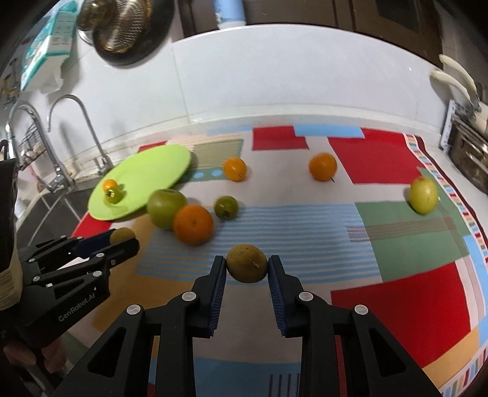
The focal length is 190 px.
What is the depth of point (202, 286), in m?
0.083
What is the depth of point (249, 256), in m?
0.108
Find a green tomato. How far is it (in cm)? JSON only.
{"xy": [226, 207], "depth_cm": 20.3}
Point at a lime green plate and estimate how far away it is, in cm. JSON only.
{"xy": [155, 168], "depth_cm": 32.9}
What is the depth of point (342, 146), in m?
0.312
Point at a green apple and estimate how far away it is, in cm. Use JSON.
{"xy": [163, 204], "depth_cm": 18.9}
